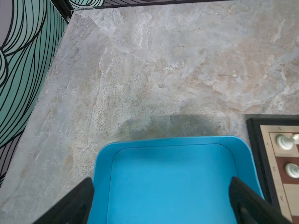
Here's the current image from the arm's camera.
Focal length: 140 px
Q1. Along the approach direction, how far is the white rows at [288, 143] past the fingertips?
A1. The white rows at [288, 143] is 0.080 m ahead.

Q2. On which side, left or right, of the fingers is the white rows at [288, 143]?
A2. Right, as far as I can tell.

